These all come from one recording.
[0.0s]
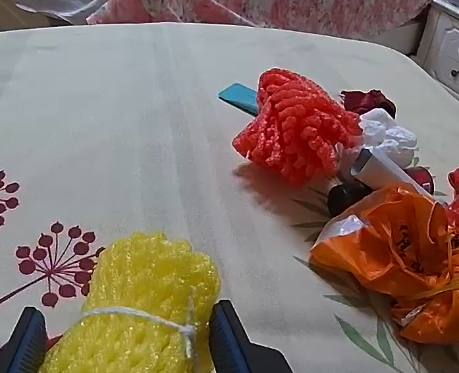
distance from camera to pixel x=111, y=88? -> It's 10.7 inches away.
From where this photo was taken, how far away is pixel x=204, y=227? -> The depth is 7.4 inches.
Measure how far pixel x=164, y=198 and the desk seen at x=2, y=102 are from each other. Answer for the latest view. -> It's about 5.6 inches.
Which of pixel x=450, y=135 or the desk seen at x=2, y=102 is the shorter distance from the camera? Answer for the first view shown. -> The desk seen at x=2, y=102 is nearer.
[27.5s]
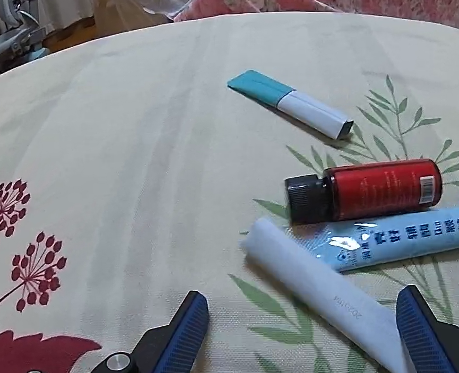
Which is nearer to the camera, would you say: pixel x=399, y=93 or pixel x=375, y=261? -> Going with pixel x=375, y=261.
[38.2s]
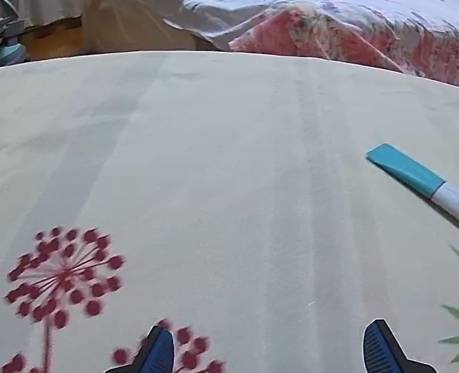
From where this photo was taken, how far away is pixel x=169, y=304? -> It's 5.4 inches away.
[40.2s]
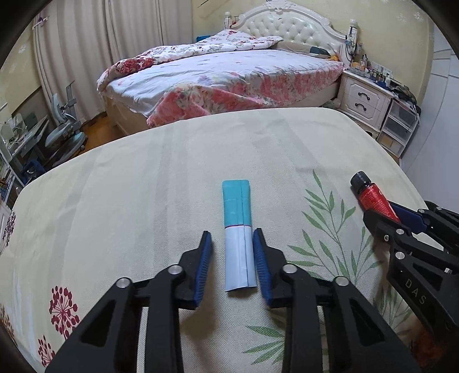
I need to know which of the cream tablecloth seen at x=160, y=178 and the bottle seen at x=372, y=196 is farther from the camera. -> That's the cream tablecloth.
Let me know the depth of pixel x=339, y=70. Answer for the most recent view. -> The depth is 40.0 inches.
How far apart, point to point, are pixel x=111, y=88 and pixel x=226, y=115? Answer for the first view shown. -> It comes to 3.3 inches.
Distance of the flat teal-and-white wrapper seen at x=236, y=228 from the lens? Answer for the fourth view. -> It's roughly 4.9 inches from the lens.
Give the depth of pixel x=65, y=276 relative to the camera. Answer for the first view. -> Close to 6.0 inches.
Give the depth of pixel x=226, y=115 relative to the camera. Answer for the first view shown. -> Looks like 10.5 inches.
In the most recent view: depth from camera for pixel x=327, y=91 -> Its depth is about 41.8 inches.
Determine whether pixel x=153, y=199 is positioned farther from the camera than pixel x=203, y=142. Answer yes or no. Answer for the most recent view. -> no
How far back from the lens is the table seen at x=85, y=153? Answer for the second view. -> About 7.8 inches.
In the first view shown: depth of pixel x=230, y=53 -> Estimated at 13.7 inches.
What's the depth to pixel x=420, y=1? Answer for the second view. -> About 26.8 inches from the camera.
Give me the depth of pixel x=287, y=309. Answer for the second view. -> Roughly 4.6 inches from the viewpoint.
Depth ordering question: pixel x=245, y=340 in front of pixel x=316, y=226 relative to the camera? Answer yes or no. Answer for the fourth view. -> yes
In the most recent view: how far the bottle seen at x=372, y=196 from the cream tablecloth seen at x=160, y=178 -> Roughly 8.1 inches in a straight line.
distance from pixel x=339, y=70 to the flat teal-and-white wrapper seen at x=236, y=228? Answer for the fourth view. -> Straight line: 65.2 inches.
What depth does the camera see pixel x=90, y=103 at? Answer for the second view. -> Depth: 9.4 inches.
